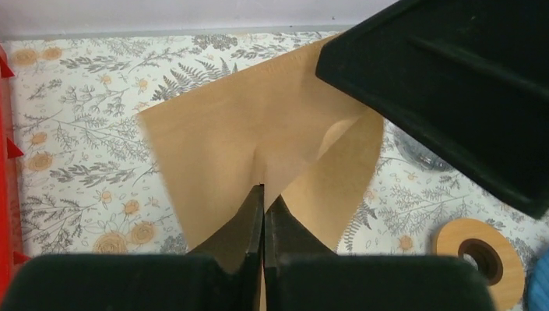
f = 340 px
The nearer to the camera, of point column 203, row 26 and point column 523, row 121, is point column 523, row 121.
The estimated depth of point column 122, row 245 from the camera is 41.1 cm.
The distance from the camera to point column 79, row 246 is 40.3 cm.
Along the camera's viewing axis, point column 520, row 252 is 48.5 cm out.
Looking at point column 391, row 74 and point column 29, row 244, the one further back is point column 29, row 244.
Taking depth into account, point column 523, row 121 and point column 391, row 74 are 3.7 cm apart.
